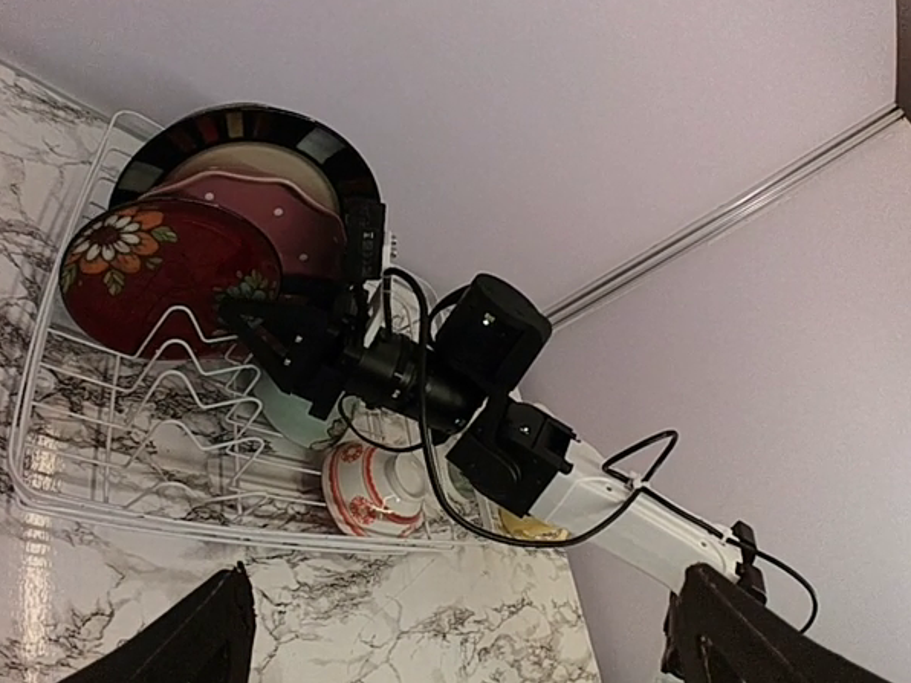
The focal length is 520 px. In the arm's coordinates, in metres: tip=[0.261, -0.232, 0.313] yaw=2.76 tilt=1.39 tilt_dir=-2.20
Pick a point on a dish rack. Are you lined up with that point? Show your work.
Dish rack: at (149, 443)
Where the gripper would land if it went straight down: (78, 647)
Error right in the picture: about -0.001 m
Error up in the picture: about 0.167 m
Picture right, in the arm's axes = (cos(yaw), sin(yaw)) = (cos(2.76), sin(2.76)) = (-0.928, 0.372)
Picture up, in the arm's axes = (-sin(yaw), cos(yaw)) = (-0.372, -0.928)
Move = error right * picture right + error up * picture up = -0.001 * (-0.928, 0.372) + 0.167 * (-0.372, -0.928) = (-0.061, -0.155) m
New position = tip + move = (0.261, -0.232) + (-0.061, -0.155) = (0.200, -0.387) m
Length of the move = sqrt((-0.061)^2 + (-0.155)^2) = 0.167 m
Lined up (within 0.02 m)? 0.167 >= 0.02, so no
